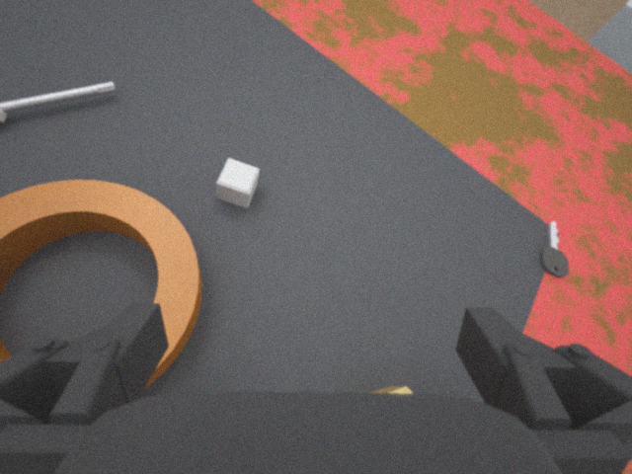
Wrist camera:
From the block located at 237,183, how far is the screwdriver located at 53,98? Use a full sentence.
As the crow flies, the block located at 237,183 to the screwdriver located at 53,98 is 12.6cm.
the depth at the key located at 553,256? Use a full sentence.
In camera coordinates, the key located at 553,256 has a depth of 25.9cm.
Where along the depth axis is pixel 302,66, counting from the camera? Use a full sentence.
The camera depth at pixel 302,66 is 28.1cm.
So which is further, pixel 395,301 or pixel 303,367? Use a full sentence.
Depth comparison of pixel 395,301 and pixel 303,367: the farther is pixel 395,301.
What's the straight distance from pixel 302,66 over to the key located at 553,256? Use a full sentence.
A string stretched from pixel 302,66 to the key located at 553,256 would measure 25.8cm.
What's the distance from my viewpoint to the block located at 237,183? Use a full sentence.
The block located at 237,183 appears at a camera distance of 19.7cm.
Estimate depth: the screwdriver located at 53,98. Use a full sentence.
The camera's distance to the screwdriver located at 53,98 comes out to 20.1cm.
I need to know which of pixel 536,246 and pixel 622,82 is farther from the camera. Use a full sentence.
In terms of distance to the camera, between pixel 536,246 and pixel 622,82 the larger belongs to pixel 622,82.
